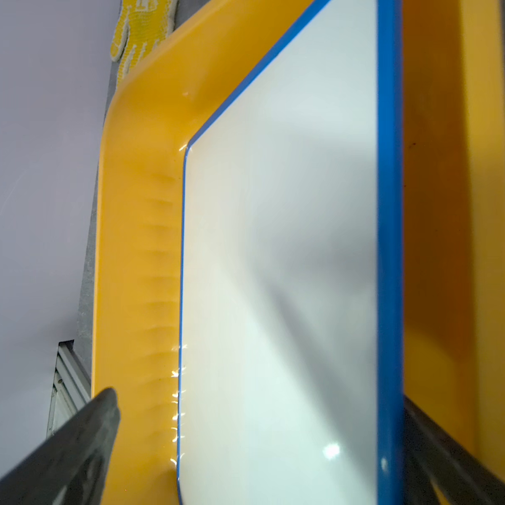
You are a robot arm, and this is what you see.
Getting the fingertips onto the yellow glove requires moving 11.6 cm to the left, 15.4 cm up and 32.4 cm forward.
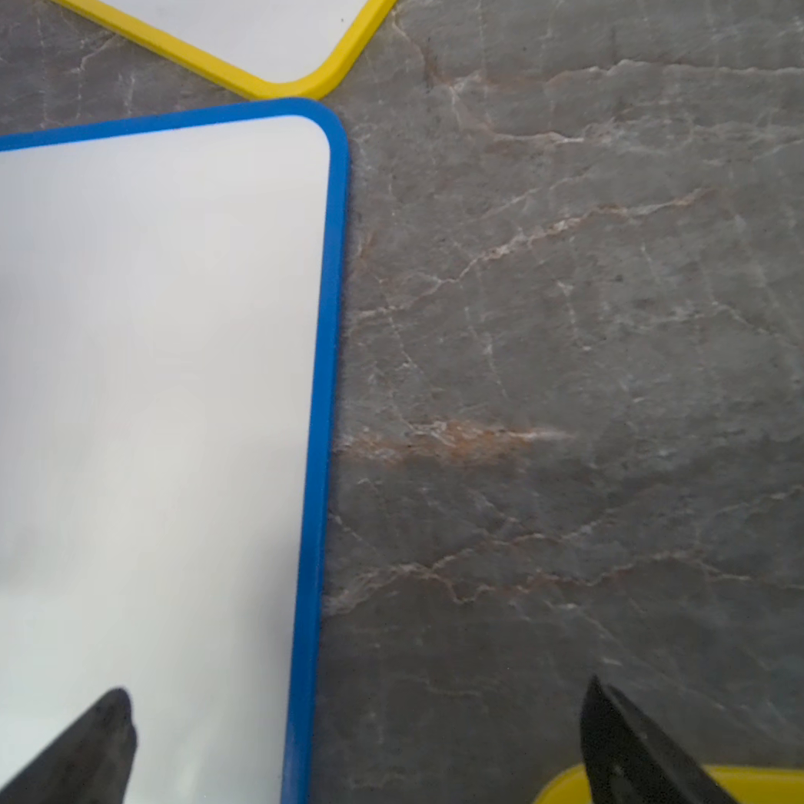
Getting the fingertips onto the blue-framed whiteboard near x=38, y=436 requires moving 9.8 cm to the left, 1.6 cm up and 7.8 cm forward.
